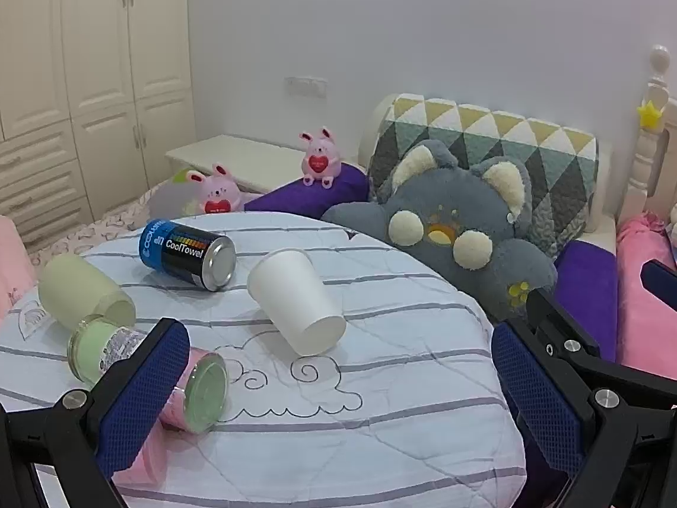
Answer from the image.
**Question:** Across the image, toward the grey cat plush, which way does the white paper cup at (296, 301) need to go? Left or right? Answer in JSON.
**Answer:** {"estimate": "right"}

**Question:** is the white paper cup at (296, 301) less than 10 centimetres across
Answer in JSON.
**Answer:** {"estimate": true}

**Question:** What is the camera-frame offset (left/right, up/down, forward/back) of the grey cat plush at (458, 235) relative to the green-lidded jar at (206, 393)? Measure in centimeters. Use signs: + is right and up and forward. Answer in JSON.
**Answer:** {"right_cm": 38.5, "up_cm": 8.4, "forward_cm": 60.1}

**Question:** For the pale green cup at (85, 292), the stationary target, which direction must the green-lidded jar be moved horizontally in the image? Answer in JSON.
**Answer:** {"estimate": "left"}

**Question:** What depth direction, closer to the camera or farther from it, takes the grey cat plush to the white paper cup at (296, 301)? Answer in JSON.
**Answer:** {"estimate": "closer"}

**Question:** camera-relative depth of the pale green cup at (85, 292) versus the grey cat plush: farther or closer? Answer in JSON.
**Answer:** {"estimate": "closer"}

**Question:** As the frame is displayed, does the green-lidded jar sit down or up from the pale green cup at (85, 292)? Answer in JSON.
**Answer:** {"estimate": "down"}

